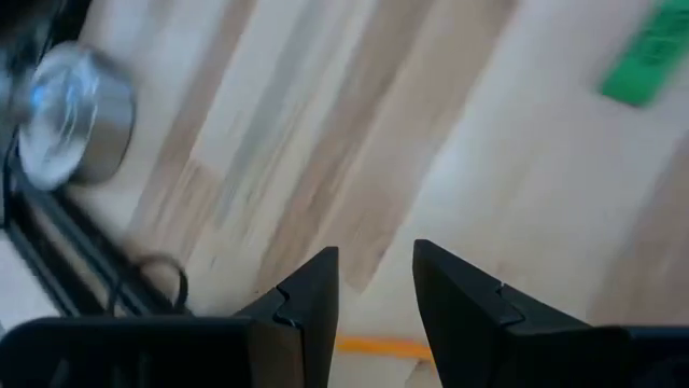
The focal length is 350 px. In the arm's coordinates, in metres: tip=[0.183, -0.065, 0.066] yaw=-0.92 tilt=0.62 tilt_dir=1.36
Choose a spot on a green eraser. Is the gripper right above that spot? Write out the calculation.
Green eraser: pixel (642, 70)
Where the gripper would land: (432, 248)
Gap right in the picture ≈ 0.092 m
Gap up in the picture ≈ 0.076 m
Picture right, in the arm's axes = (cos(yaw), sin(yaw)) = (cos(-0.92), sin(-0.92)) = (0.606, -0.796)
Picture up, in the arm's axes = (-sin(yaw), cos(yaw)) = (0.796, 0.606)
Move = gap right · picture right + gap up · picture up = 0.092 · (0.606, -0.796) + 0.076 · (0.796, 0.606) = (0.116, -0.027) m
Goal = tip + move = (0.183, -0.065) + (0.116, -0.027) = (0.299, -0.092) m
Length of the move = √(0.116² + (-0.027)²) = 0.119 m
Lined up (within 0.02 m)? 0.119 ≥ 0.02, so no
